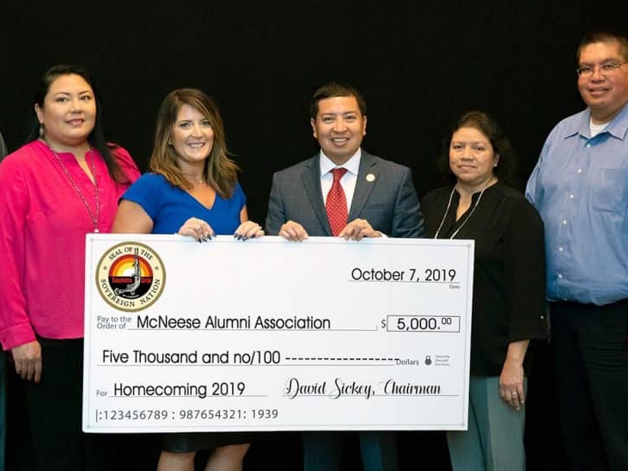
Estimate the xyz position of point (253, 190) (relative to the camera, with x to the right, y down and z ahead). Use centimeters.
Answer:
(-27, -20, 358)

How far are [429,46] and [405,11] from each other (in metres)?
0.19

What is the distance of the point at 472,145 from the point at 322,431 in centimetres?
114

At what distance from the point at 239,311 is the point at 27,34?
1619 millimetres

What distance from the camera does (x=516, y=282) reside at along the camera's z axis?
110 inches

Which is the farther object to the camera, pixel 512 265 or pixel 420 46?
pixel 420 46

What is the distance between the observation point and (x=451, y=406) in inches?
107

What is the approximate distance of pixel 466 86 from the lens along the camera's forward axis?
364 centimetres

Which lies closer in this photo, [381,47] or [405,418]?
[405,418]

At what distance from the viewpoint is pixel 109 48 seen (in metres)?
3.41

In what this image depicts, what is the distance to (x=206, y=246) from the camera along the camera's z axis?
8.51 feet

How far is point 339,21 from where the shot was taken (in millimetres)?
3556

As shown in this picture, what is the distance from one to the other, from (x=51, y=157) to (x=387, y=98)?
5.04ft

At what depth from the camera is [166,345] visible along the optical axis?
2586 millimetres

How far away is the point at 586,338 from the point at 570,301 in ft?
0.47

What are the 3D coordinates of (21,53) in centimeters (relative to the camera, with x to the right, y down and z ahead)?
(-122, -76, 335)

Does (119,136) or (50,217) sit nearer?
(50,217)

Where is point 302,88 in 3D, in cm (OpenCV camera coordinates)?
(-5, -64, 354)

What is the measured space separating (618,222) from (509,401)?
2.43ft

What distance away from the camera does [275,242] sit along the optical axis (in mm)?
2632

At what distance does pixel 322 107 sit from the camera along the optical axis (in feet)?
9.51
